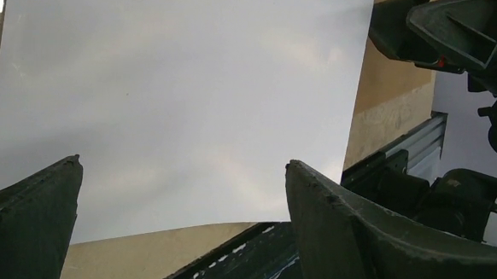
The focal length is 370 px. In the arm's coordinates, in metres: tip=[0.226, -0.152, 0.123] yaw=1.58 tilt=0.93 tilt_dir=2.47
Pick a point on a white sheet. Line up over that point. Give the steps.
White sheet: pixel (189, 1)
Where the gripper would land: (76, 120)
Gap right in the image ≈ 0.087 m
Gap up in the image ≈ 0.080 m
Image right, in the arm's axes = (cos(yaw), sin(yaw)) = (cos(1.58), sin(1.58)) = (-0.009, 1.000)
Image up, in the arm's axes = (-sin(yaw), cos(yaw)) = (-1.000, -0.009)
Move = gap right * image right + gap up * image up = 0.087 * (-0.009, 1.000) + 0.080 * (-1.000, -0.009) = (-0.081, 0.086) m
Target = tip + move = (0.226, -0.152) + (-0.081, 0.086) = (0.145, -0.066) m
Length of the move = sqrt((-0.081)^2 + 0.086^2) = 0.118 m
Lined up before moving (within 0.02 m)? 0.118 >= 0.02, so no
